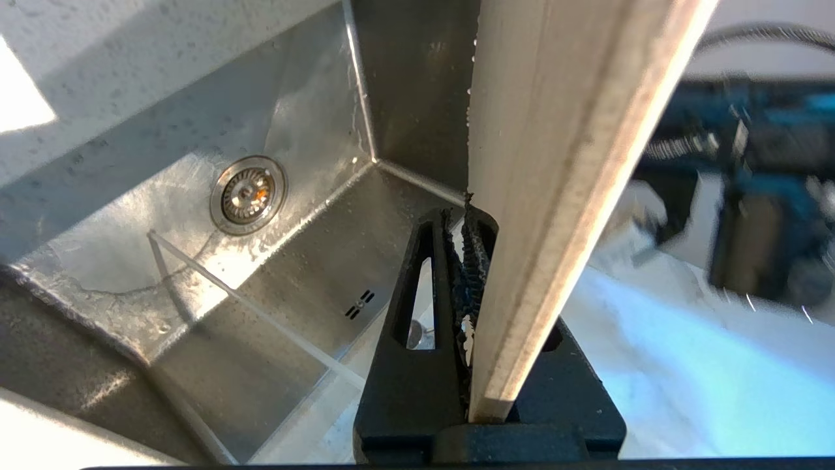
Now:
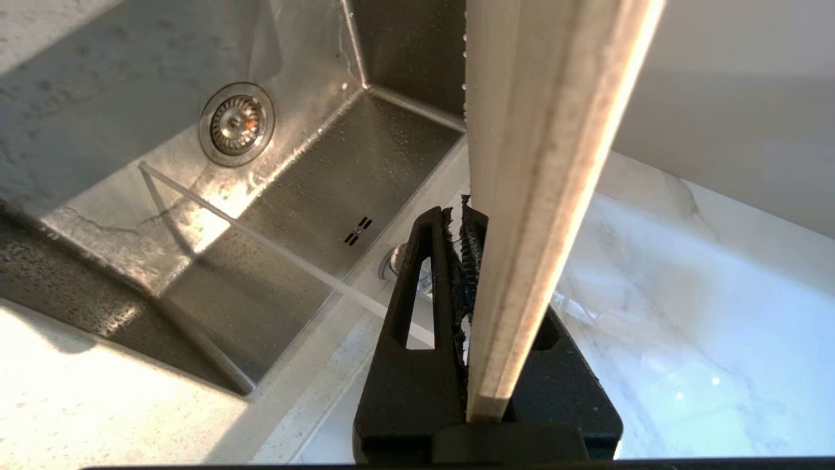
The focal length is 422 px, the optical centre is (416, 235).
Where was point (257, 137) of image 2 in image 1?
[266, 207]
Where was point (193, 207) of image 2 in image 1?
[196, 274]
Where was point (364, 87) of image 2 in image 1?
[373, 161]
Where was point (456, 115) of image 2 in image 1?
[462, 192]
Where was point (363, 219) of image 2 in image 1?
[366, 292]
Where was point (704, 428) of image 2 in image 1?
out of view
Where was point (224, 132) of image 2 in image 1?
[235, 201]
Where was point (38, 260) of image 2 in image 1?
[32, 328]
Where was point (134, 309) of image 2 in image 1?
[123, 381]
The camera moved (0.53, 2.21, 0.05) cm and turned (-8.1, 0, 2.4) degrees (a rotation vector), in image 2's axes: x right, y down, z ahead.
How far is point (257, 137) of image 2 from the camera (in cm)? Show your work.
Same point in image 1: (266, 207)
Lens distortion: small
With the camera's turn undone = (266, 207) rotated by (8.1, 0, -2.4) degrees = (261, 153)
Parallax in y = 153 − 137 = 16 px
Pixels from centre = 153 − 235 = -82 px
Depth = (focal length × move down − pixels from centre × move ahead) / parallax = (422 × 2.21 − (-82) × 0.05) / 16 = (932.62 − (-4.1)) / 16 = 936.72 / 16 = 58.5 cm
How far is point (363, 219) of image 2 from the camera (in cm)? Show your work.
Same point in image 1: (366, 292)
Lens distortion: small
With the camera's turn undone = (366, 292) rotated by (8.1, 0, -2.4) degrees = (368, 234)
Parallax in y = 234 − 219 = 15 px
Pixels from centre = 234 − 235 = -1 px
Depth = (focal length × move down − pixels from centre × move ahead) / parallax = (422 × 2.21 − (-1) × 0.05) / 15 = (932.62 − (-0.05)) / 15 = 932.67 / 15 = 62.2 cm
